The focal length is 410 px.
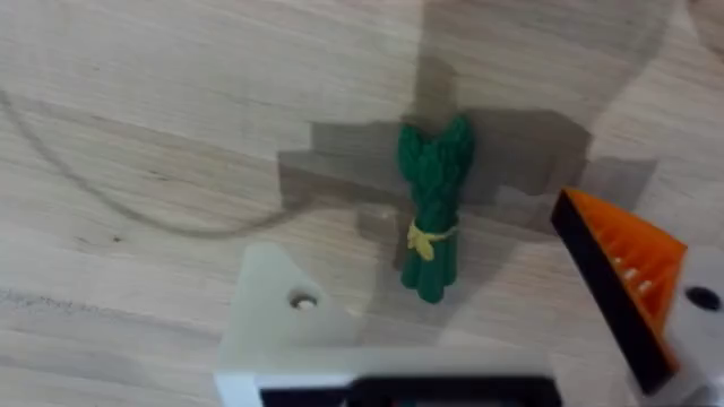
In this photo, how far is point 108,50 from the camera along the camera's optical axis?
17.4 cm

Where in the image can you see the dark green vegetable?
[433,209]

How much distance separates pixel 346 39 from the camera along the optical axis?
171mm

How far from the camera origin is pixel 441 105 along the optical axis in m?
0.184

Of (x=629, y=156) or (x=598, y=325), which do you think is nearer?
(x=629, y=156)

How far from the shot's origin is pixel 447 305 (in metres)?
0.242

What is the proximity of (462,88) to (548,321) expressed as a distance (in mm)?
153

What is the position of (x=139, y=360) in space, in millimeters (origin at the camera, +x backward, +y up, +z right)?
(-268, -99, -142)

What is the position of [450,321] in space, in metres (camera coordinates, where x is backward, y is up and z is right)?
(-0.248, -0.069, 0.055)

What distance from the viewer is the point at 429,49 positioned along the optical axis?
172mm

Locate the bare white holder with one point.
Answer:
(283, 328)

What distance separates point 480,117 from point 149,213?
170mm

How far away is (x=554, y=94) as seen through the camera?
181 millimetres

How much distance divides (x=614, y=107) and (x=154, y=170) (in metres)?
0.215

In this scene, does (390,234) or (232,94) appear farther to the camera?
(390,234)

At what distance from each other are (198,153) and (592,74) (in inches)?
7.08

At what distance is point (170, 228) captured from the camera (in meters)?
0.217

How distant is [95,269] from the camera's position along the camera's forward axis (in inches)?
9.08
